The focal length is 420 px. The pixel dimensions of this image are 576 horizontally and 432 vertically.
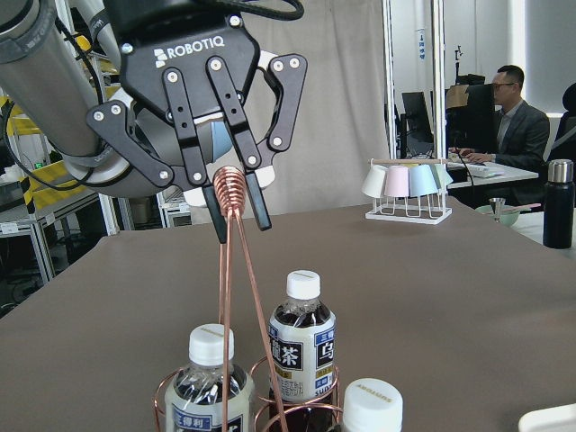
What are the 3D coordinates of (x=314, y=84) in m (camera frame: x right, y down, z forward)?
(0.122, -0.625, 1.992)

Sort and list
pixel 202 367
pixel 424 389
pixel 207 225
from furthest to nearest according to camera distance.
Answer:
pixel 207 225 → pixel 424 389 → pixel 202 367

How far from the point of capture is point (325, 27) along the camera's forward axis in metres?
1.913

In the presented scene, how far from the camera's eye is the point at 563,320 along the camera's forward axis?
0.642 m

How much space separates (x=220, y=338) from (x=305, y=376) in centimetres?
10.7

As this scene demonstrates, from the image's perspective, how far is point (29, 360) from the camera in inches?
27.81

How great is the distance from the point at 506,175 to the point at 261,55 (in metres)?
2.239

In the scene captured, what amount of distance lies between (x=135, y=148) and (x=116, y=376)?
507 mm

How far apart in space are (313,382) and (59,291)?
0.856 meters

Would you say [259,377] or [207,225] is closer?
[259,377]

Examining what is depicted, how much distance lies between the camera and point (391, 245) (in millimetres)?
1055

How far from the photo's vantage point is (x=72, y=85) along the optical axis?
0.441 metres

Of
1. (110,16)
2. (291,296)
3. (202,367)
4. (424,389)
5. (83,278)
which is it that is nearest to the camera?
(110,16)

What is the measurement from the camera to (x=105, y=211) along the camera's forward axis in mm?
1432

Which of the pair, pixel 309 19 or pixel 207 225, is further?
pixel 309 19

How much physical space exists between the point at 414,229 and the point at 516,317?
1.674ft

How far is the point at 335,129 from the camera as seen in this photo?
6.659 feet

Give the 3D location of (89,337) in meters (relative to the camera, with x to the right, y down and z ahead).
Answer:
(-0.366, 0.225, 0.763)

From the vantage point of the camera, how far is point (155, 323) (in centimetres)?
78.6

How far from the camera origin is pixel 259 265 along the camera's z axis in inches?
40.10

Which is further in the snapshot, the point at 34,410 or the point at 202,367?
the point at 34,410

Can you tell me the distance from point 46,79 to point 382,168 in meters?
0.995

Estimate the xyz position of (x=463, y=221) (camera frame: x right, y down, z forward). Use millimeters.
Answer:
(494, 20, 1176)
